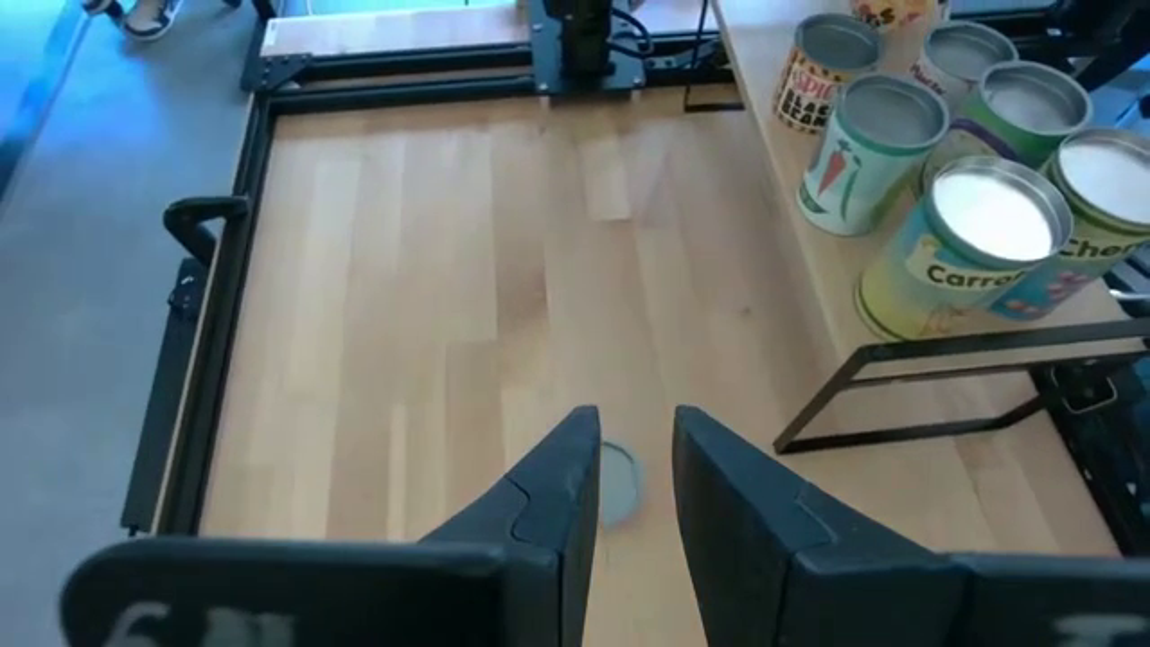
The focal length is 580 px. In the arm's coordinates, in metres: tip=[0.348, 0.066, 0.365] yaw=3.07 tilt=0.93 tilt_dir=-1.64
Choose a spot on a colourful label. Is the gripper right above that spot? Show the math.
Colourful label: pixel (924, 284)
Spot straight below the gripper: (601, 635)
Offset right in the picture ≈ 0.177 m
Offset up in the picture ≈ 0.149 m
Picture right, in the arm's axes = (cos(yaw), sin(yaw)) = (cos(3.07), sin(3.07)) = (-0.997, 0.072)
Picture up, in the arm's axes = (-sin(yaw), cos(yaw)) = (-0.072, -0.997)
Move = offset right · picture right + offset up · picture up = 0.177 · (-0.997, 0.072) + 0.149 · (-0.072, -0.997) = (-0.187, -0.136) m
Goal = tip + move = (0.348, 0.066) + (-0.187, -0.136) = (0.161, -0.070) m
Length of the move = √((-0.187)² + (-0.136)²) = 0.231 m
Lined up (within 0.02 m)? 0.231 ≥ 0.02, so no
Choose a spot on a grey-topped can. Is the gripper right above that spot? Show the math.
Grey-topped can: pixel (1028, 108)
Spot straight below the gripper: (601, 635)
Offset right in the picture ≈ 0.264 m
Offset up in the picture ≈ 0.262 m
Picture right, in the arm's axes = (cos(yaw), sin(yaw)) = (cos(3.07), sin(3.07)) = (-0.997, 0.072)
Picture up, in the arm's axes = (-sin(yaw), cos(yaw)) = (-0.072, -0.997)
Move = offset right · picture right + offset up · picture up = 0.264 · (-0.997, 0.072) + 0.262 · (-0.072, -0.997) = (-0.282, -0.242) m
Goal = tip + move = (0.348, 0.066) + (-0.282, -0.242) = (0.066, -0.176) m
Length of the move = √((-0.282)² + (-0.242)²) = 0.372 m
Lined up (within 0.02 m)? 0.372 ≥ 0.02, so no
